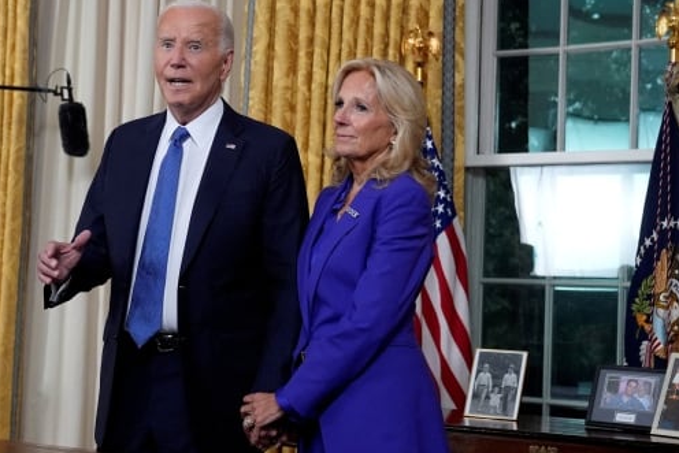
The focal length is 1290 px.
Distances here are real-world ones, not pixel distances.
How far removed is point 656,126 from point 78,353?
2518 millimetres

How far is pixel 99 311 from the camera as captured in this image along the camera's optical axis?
541 cm

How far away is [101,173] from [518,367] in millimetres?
1695

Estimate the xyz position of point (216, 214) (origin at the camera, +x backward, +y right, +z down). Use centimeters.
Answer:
(-282, -27, -3)

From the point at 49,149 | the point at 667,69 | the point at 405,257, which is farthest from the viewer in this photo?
the point at 49,149

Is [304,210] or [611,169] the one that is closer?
[304,210]

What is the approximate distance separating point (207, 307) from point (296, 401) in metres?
0.29

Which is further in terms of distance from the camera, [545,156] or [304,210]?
[545,156]

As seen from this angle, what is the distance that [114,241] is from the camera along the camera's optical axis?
2.87 meters

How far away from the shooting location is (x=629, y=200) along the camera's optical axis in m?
4.56

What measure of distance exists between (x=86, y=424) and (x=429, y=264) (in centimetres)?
290

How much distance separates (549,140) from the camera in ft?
15.7

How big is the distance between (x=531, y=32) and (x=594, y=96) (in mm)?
372

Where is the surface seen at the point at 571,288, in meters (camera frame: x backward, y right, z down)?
(-4.68, 0.84, 0.22)

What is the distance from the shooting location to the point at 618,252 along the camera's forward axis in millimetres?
4593

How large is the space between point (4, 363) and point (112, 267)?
282cm

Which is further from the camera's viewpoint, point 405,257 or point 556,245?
point 556,245

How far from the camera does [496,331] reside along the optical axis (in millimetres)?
4817

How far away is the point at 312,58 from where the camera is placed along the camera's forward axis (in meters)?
4.87

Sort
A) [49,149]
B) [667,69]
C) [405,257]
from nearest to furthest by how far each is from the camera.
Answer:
[405,257] < [667,69] < [49,149]

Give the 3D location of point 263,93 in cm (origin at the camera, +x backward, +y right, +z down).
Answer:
(-495, -29, -51)

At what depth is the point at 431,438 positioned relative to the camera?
2741mm

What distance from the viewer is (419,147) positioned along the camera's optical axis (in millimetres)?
2962
